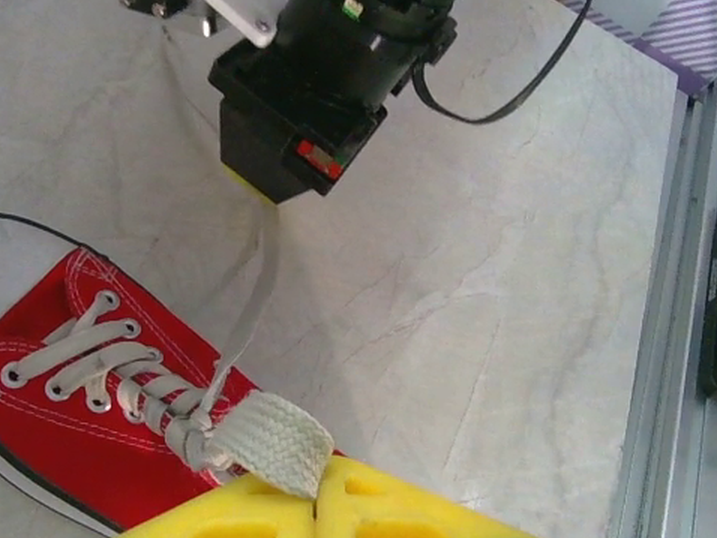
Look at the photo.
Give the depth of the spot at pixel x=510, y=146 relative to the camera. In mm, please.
451 mm.
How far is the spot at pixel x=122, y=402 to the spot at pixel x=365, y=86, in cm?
15.3 cm.
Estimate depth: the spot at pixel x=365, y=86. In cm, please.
23.4 cm.
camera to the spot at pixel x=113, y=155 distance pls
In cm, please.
31.8 cm.
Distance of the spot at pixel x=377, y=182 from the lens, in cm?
38.2 cm.
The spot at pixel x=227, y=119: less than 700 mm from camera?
Yes.
